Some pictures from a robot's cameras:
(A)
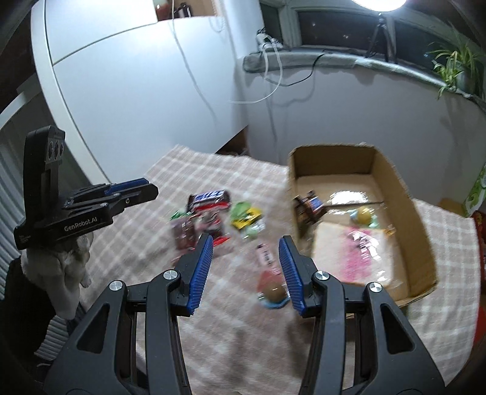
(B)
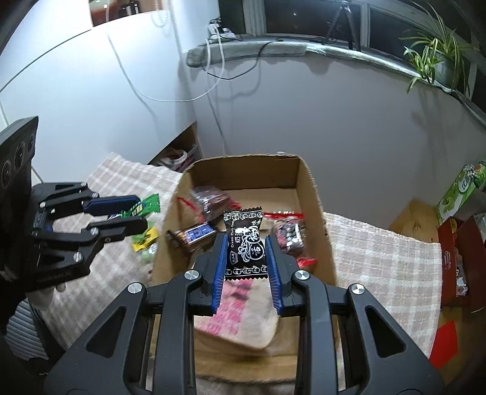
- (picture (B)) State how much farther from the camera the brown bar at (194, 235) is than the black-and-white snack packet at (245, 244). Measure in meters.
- 0.088 m.
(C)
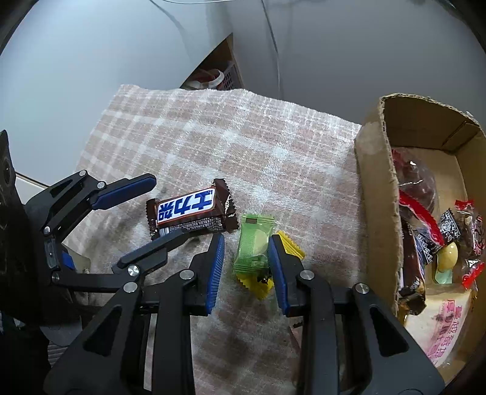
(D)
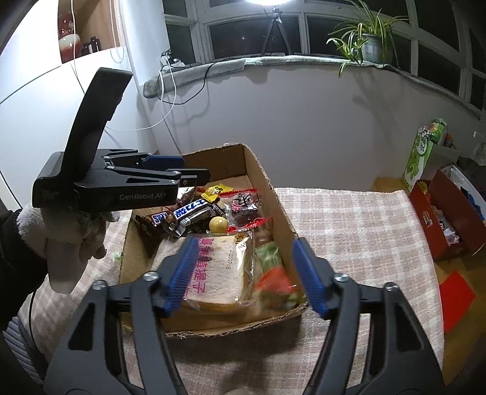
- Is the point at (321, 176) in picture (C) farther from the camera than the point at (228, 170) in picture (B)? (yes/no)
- No.
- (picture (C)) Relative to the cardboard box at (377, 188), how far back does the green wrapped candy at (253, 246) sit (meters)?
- 0.034 m.
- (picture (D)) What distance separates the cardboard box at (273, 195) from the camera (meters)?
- 0.201 m.
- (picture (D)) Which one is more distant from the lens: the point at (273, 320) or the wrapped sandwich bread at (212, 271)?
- The wrapped sandwich bread at (212, 271).
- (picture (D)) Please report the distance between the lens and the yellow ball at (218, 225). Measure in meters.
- 0.232 m.
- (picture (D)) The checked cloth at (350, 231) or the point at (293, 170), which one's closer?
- The checked cloth at (350, 231).
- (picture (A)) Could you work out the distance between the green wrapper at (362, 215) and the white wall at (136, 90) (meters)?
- 0.547 m.
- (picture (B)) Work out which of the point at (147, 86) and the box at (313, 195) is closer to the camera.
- The box at (313, 195).
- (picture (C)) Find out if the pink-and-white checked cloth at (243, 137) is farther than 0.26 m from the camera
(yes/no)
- No.
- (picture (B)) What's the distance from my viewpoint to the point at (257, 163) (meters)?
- 0.264 m.
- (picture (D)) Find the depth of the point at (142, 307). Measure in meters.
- 0.054 m.
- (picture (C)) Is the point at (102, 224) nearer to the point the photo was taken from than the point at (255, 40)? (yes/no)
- Yes.
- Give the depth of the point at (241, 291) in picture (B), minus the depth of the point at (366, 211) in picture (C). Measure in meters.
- 0.045 m.
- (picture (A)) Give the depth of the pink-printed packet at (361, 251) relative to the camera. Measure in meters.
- 0.171 m.
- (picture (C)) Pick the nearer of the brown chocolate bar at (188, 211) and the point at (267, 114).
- The brown chocolate bar at (188, 211).
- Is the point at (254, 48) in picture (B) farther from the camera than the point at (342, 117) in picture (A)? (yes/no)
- No.
